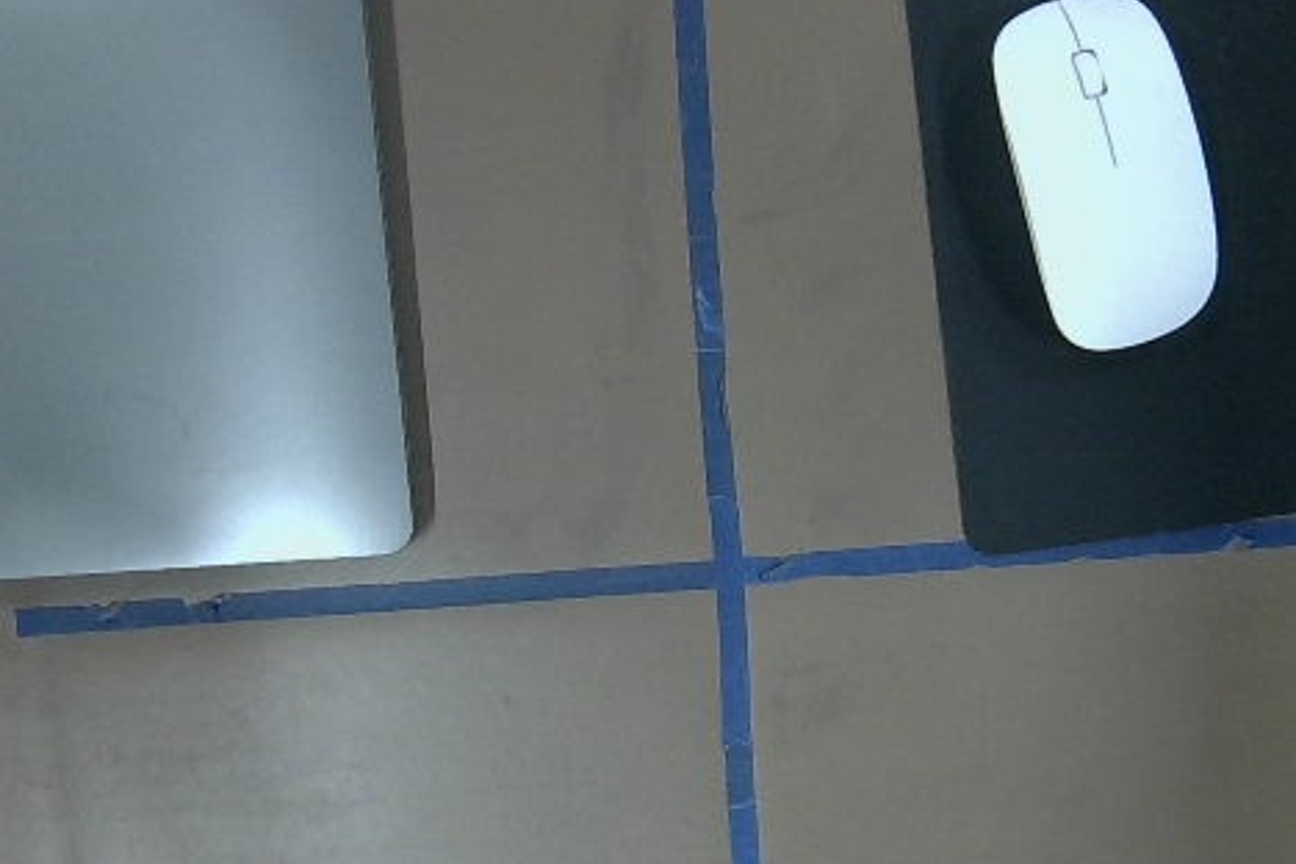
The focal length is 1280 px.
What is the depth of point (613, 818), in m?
0.461
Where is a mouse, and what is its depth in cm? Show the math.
Pixel: (1089, 84)
Endpoints: (1020, 190), (1200, 145)
Size in the image = √((1200 - 1020)² + (190 - 145)²) = 186 px
Physical size ≈ 5.8 cm
Distance from the camera = focal length · physical size / size in the image = 1280 · 5.8 / 186 = 39.9 cm
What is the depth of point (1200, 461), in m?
0.442
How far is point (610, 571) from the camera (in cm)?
44.7
